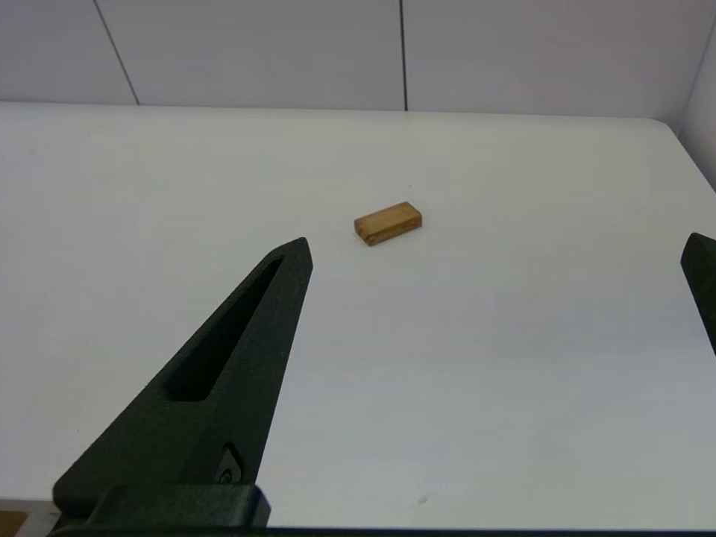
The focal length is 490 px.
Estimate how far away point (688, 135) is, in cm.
67.4
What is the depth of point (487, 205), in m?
0.54
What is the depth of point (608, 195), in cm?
55.9
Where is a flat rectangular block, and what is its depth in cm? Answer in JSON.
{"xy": [387, 223], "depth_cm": 48.9}
